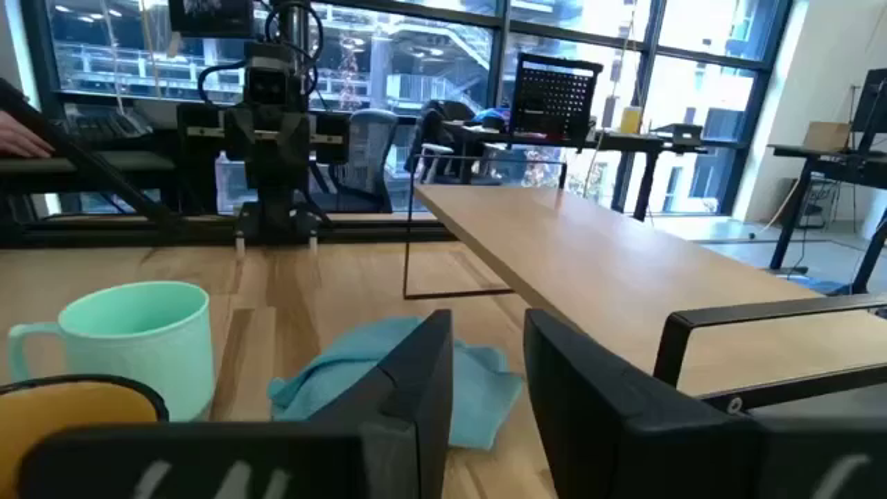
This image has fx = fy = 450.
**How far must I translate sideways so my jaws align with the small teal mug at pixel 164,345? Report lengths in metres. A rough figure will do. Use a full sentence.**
The TCP must translate sideways to align with the small teal mug at pixel 164,345, by 0.20m left.

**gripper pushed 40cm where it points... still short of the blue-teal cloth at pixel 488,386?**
Nope.

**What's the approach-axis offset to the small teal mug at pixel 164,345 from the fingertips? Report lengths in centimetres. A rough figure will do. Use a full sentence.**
The approach depth from the fingertips to the small teal mug at pixel 164,345 is about 15cm.

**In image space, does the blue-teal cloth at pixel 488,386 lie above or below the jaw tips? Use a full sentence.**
The blue-teal cloth at pixel 488,386 appears below the jaw tips in the 2D image.

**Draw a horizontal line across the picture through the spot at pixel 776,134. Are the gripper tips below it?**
Yep.

